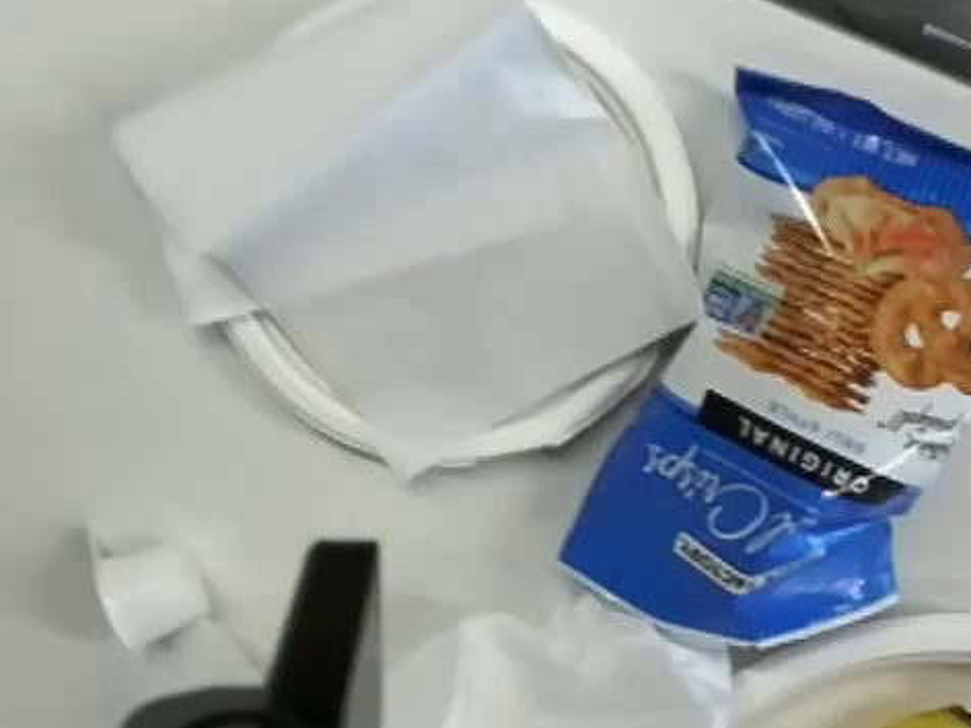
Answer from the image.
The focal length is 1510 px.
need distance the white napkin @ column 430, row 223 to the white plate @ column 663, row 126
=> My estimate is 7.6 centimeters.
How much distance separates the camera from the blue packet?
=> Roughly 44.4 centimeters.
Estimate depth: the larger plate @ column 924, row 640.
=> The larger plate @ column 924, row 640 sits about 50.7 centimeters away.
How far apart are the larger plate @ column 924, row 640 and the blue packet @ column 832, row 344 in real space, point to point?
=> It comes to 12.3 centimeters.
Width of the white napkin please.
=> 13.3 centimeters wide.
